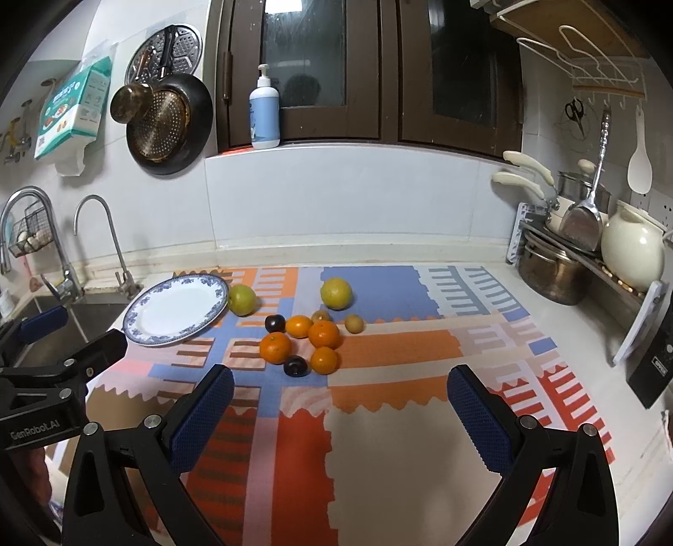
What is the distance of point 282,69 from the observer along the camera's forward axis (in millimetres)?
403

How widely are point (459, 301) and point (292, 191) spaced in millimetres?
381

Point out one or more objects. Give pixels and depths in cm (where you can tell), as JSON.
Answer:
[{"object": "empty blue-rimmed white plate", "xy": [142, 331], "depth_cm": 33.4}, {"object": "pot rack", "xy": [593, 260]}, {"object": "cream jug", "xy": [631, 248]}, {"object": "green apple", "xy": [242, 299], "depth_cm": 37.4}, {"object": "yellow pear", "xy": [336, 293], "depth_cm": 38.9}]

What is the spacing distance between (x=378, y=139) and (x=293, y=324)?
0.434 m

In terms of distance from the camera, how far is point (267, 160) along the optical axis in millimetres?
446

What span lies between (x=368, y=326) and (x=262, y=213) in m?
0.320

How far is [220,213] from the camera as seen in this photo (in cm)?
49.4

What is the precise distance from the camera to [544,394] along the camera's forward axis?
240 millimetres

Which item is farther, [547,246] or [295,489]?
[547,246]

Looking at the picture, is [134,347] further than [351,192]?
No

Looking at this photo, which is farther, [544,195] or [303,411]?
[544,195]

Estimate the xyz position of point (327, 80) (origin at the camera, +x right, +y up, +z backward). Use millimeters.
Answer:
(-27, 451, -426)

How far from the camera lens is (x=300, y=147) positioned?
44.2 centimetres

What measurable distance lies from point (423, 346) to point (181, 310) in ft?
1.318

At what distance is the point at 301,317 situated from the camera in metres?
0.350

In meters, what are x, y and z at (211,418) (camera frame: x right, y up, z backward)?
(-0.049, -0.049, -0.080)

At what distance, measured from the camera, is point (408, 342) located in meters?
0.344

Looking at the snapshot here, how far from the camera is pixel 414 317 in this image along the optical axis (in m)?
0.392
